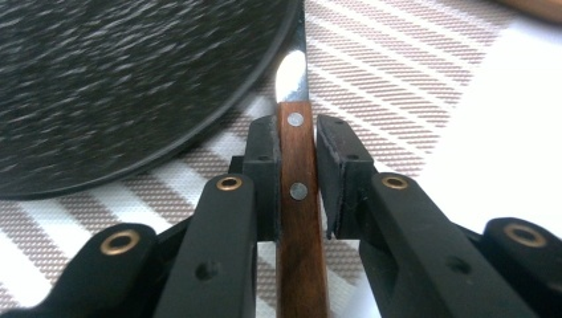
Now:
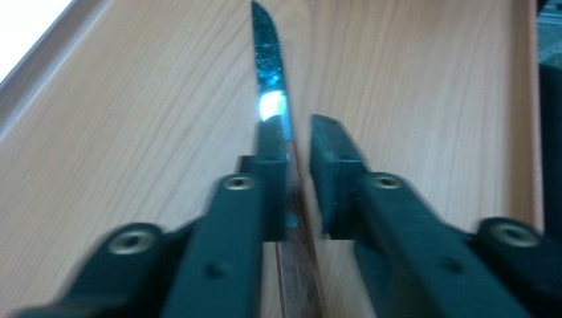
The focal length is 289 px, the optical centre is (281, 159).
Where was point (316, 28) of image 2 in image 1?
out of view
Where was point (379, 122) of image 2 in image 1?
out of view
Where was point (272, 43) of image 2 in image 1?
out of view
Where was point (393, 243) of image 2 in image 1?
on the gripper
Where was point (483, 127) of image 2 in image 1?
out of view
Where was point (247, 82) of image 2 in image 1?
out of view
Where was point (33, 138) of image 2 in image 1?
out of view
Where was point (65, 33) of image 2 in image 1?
out of view
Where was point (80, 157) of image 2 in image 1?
out of view
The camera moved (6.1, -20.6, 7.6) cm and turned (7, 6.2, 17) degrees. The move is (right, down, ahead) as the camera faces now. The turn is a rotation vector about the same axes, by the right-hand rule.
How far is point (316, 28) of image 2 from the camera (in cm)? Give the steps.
In image 1: out of view, so can't triangulate
Depth ≈ 16.8 cm
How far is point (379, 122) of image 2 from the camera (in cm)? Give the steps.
In image 1: out of view, so can't triangulate
Depth ≈ 13.7 cm
